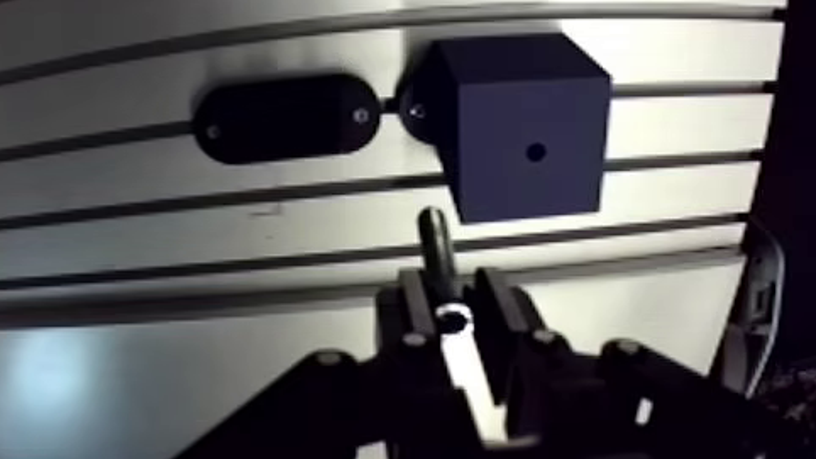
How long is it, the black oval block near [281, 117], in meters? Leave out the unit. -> 0.11
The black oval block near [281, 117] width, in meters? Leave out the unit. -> 0.05
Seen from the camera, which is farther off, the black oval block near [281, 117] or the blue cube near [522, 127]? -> black oval block
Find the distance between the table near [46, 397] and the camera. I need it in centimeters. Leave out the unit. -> 48
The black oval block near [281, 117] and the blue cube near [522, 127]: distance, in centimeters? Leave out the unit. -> 13
